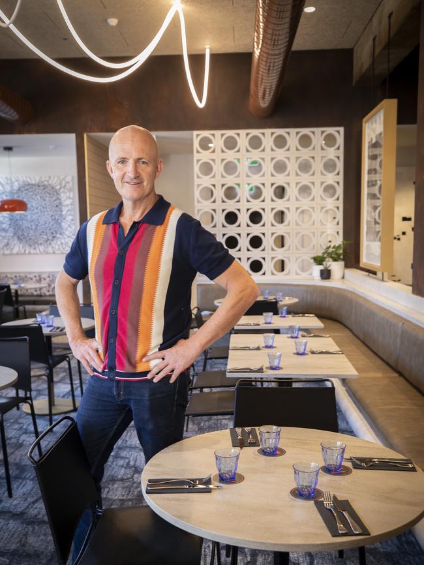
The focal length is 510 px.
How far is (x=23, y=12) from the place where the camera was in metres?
5.57

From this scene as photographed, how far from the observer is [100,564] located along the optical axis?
1.57 m

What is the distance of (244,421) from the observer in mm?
2191

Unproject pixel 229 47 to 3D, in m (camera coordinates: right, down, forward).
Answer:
(0.24, -3.12, 6.74)

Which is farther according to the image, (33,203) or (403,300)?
(33,203)

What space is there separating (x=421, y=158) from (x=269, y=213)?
3484 millimetres

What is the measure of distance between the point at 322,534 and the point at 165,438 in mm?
712

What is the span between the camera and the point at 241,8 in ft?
18.2

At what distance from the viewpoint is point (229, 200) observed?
7.26 m

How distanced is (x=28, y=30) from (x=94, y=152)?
6.15 feet

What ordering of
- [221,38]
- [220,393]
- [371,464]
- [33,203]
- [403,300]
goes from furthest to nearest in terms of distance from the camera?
1. [33,203]
2. [221,38]
3. [403,300]
4. [220,393]
5. [371,464]

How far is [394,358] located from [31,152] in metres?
7.75

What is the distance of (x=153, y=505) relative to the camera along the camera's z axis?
1382 mm

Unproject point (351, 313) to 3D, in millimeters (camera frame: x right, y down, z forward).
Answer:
(1559, 345, 5648)

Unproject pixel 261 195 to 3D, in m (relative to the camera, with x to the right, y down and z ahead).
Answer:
(0.70, -1.25, 7.25)

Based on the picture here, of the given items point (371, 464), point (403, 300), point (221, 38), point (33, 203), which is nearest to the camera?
point (371, 464)

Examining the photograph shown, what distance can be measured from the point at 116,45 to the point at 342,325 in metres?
4.60

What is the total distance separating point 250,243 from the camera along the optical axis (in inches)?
289

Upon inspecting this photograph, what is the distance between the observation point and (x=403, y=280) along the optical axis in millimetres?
9836

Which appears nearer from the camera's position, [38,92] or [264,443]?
[264,443]

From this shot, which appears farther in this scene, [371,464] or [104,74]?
[104,74]

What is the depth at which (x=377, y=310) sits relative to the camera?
4598 millimetres

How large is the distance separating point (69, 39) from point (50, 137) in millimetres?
1579
